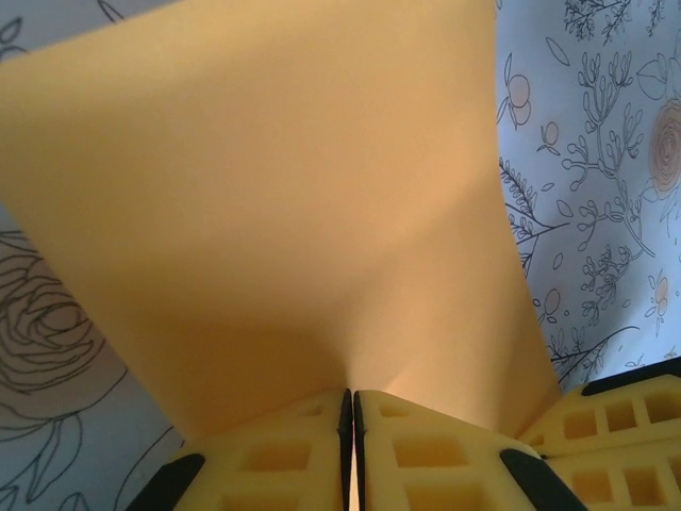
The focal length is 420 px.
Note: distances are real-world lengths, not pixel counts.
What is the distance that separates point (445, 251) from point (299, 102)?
52mm

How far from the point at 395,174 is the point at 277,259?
1.33 inches

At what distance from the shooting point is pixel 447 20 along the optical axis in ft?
0.311

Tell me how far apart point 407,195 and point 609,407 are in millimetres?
94

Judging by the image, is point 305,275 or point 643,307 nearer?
point 305,275

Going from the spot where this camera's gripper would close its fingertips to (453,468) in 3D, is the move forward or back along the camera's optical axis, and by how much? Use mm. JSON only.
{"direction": "back", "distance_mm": 35}

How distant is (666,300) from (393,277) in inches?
6.93

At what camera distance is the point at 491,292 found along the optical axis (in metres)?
0.119

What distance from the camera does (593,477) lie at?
0.367 feet

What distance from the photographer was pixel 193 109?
6.7 centimetres

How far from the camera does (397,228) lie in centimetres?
9.6

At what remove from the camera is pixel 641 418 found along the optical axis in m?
0.115

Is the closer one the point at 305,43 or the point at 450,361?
the point at 305,43

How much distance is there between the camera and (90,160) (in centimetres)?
6.1

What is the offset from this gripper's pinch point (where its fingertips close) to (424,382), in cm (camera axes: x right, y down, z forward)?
(1.9, -0.1, 1.5)

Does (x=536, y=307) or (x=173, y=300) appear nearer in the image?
(x=173, y=300)

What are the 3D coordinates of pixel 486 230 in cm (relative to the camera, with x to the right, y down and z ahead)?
(3.9, -0.7, 11.4)

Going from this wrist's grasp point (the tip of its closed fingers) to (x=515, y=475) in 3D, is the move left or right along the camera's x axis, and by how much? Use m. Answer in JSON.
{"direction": "right", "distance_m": 0.022}

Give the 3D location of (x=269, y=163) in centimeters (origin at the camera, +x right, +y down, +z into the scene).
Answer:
(-1.4, -1.7, 7.6)

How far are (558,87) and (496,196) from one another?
0.136 feet

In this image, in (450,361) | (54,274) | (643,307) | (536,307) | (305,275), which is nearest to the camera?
(54,274)

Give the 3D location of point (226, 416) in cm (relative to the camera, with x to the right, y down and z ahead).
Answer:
(-2.3, 3.1, 7.9)

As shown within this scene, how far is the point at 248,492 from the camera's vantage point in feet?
0.187

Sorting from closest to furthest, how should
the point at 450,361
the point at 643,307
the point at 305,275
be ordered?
1. the point at 305,275
2. the point at 450,361
3. the point at 643,307

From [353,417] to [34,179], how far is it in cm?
6.8

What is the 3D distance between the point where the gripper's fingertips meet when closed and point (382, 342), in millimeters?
16

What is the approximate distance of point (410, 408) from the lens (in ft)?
0.257
